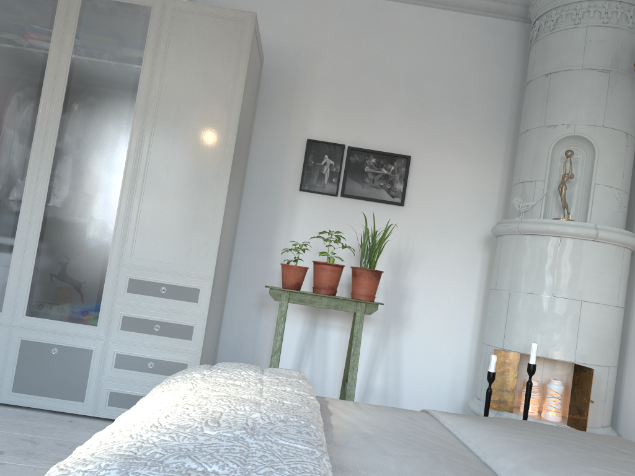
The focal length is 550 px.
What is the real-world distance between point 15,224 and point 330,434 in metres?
5.61

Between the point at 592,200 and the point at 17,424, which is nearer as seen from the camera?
the point at 17,424

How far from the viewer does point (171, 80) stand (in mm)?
2832

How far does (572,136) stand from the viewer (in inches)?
116

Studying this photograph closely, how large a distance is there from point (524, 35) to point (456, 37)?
463mm

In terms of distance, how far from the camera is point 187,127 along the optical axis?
2.82 m

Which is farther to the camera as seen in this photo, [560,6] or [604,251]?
[560,6]

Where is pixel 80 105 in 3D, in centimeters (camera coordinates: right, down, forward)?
(-236, -142, 547)

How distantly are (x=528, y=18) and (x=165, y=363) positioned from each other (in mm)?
3139

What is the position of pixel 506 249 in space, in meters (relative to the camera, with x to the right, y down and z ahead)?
(1.06, 0.01, 3.07)

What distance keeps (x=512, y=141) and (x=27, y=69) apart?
4.93 meters

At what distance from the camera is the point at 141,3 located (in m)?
2.84

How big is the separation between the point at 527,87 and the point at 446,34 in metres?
0.73

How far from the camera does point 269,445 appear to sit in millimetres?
801

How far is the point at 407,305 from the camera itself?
140 inches

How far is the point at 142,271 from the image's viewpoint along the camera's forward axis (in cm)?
278

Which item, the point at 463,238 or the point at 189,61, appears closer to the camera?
the point at 189,61

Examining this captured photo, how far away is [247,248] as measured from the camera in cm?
354

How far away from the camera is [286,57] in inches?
142

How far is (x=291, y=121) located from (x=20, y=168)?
3.18m

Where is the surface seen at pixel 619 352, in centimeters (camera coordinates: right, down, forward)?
(173, 60, 315)

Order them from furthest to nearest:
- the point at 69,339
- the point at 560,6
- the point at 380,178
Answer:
the point at 380,178, the point at 560,6, the point at 69,339

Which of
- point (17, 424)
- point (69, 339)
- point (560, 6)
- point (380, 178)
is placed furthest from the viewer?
point (380, 178)
